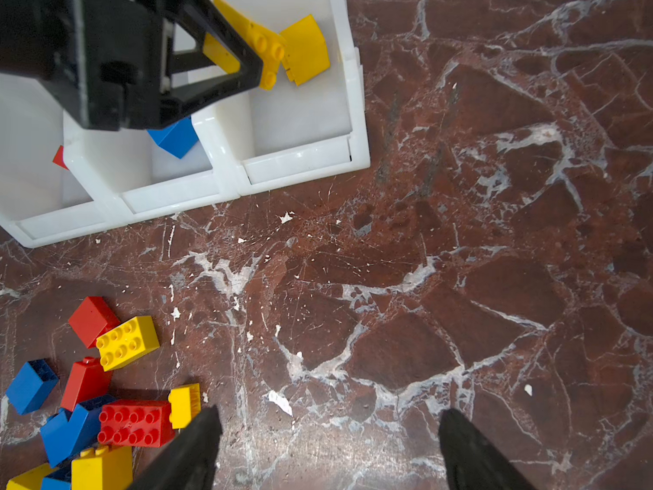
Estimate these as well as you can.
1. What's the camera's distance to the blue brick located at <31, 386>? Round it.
30 centimeters
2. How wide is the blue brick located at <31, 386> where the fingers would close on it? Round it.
4 centimeters
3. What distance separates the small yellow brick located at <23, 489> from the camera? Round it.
27 centimeters
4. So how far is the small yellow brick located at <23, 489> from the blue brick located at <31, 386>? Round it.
8 centimeters
